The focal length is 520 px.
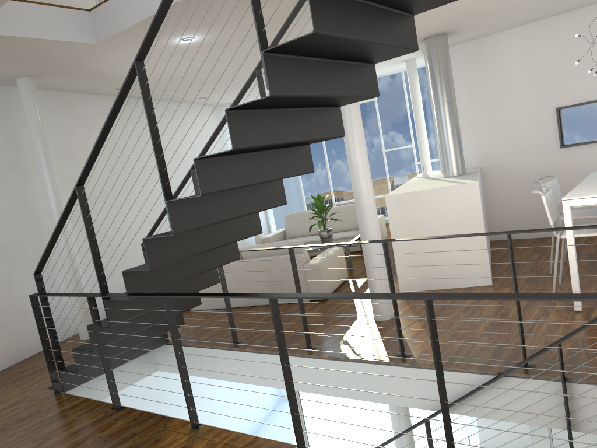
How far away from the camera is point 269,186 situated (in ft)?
10.1

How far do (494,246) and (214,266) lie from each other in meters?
3.44

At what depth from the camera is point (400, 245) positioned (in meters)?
4.36

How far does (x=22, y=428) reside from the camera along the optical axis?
3.05 metres

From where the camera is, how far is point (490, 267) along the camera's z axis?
14.2 feet

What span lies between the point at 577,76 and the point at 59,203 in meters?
5.06

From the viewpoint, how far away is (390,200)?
4317mm

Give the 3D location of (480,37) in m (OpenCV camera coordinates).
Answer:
(1.92, -2.11, 5.47)

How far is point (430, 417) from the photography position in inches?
113

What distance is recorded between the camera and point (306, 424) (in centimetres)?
473

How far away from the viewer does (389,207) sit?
4328 millimetres

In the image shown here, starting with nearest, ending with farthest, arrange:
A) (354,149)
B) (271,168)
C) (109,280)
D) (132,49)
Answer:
(271,168) → (354,149) → (132,49) → (109,280)

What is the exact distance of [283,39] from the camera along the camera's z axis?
4877 millimetres

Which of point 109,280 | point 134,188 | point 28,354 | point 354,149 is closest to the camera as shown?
point 354,149

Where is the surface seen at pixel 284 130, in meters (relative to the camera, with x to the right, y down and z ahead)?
(-0.07, -0.51, 2.44)

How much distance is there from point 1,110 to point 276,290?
294 cm

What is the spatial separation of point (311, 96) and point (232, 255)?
1557 mm

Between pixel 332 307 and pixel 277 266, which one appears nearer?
pixel 332 307

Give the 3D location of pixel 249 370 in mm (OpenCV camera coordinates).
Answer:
(-357, 965, 3748)

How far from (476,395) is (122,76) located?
172 inches

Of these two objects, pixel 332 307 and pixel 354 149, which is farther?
pixel 332 307

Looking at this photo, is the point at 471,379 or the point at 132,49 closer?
the point at 471,379

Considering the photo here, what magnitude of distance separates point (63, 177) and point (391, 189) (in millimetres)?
5309
